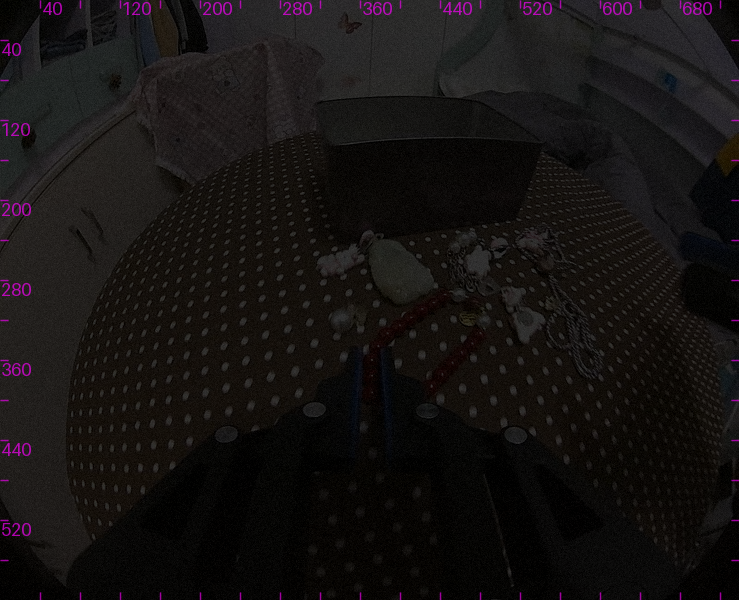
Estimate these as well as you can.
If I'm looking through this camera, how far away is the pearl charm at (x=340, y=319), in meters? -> Approximately 0.136 m.
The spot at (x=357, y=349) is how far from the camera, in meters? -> Looks like 0.115 m.
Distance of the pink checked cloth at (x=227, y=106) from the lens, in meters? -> About 0.666 m.
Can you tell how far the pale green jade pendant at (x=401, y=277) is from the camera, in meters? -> Looks like 0.152 m.
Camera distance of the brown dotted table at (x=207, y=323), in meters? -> Around 0.139 m.
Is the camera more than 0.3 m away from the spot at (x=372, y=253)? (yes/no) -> No.
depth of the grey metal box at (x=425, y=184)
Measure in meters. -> It's about 0.155 m away.
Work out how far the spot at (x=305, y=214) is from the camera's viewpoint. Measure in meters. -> I'd estimate 0.196 m.
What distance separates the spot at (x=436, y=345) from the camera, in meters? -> It's 0.135 m away.
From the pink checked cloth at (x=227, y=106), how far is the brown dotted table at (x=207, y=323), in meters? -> 0.853 m or so.
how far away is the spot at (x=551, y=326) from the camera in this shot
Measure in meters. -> Close to 0.140 m.
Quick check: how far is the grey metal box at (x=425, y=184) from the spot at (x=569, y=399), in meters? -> ~0.142 m
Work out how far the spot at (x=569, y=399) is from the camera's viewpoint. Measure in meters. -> Close to 0.112 m.
